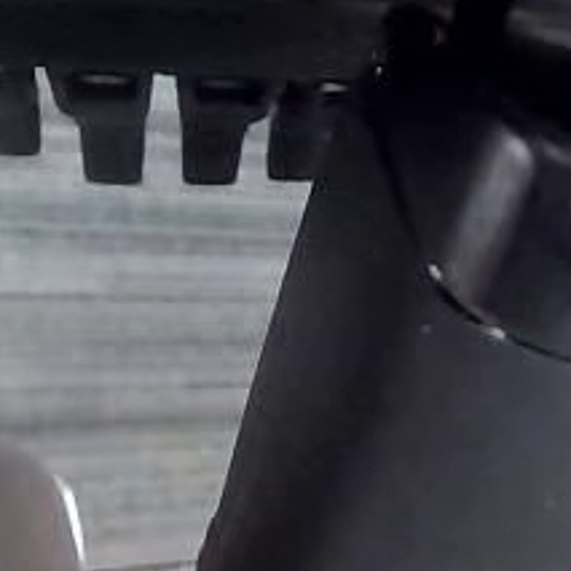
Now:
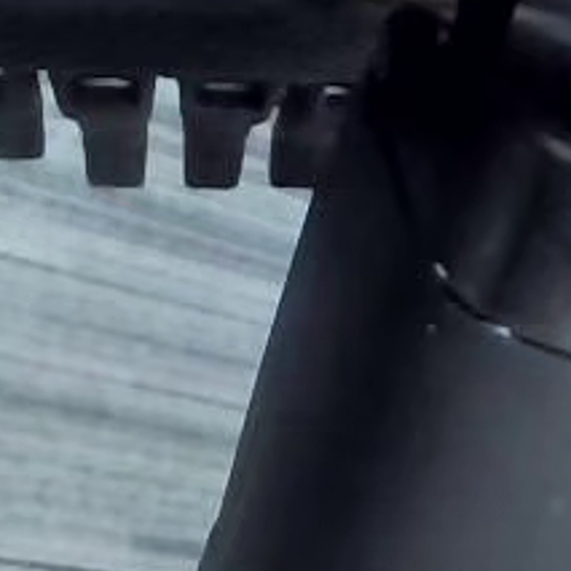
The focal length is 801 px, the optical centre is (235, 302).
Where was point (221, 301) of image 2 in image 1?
[249, 287]
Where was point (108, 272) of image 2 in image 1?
[140, 286]
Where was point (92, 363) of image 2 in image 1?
[146, 375]
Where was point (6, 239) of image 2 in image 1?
[40, 279]
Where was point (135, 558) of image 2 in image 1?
hidden
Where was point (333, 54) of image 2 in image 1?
on the gripper
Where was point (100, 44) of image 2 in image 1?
on the gripper
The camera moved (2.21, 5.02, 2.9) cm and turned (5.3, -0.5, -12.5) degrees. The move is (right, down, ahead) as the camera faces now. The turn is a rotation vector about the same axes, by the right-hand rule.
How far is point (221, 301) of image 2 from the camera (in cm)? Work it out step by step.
In image 1: (249, 287)
Lens distortion: small
Corrected for the turn = (249, 287) rotated by (-5.3, 0.5, 12.5) degrees = (251, 365)
Shift in y = 365 - 301 = 64 px
Pixels from centre = 365 - 302 = 63 px
Depth = (focal length * move down - pixels from centre * move ahead) / shift = (801 * 5.02 - 63 * 2.9) / 64 = (4021.02 - 182.7) / 64 = 3838.32 / 64 = 60.0 cm
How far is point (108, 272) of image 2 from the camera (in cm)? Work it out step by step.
In image 1: (140, 286)
Lens distortion: small
Corrected for the turn = (140, 286) rotated by (-5.3, 0.5, 12.5) degrees = (145, 340)
Shift in y = 340 - 272 = 68 px
Pixels from centre = 340 - 302 = 38 px
Depth = (focal length * move down - pixels from centre * move ahead) / shift = (801 * 5.02 - 38 * 2.9) / 68 = (4021.02 - 110.2) / 68 = 3910.82 / 68 = 57.5 cm
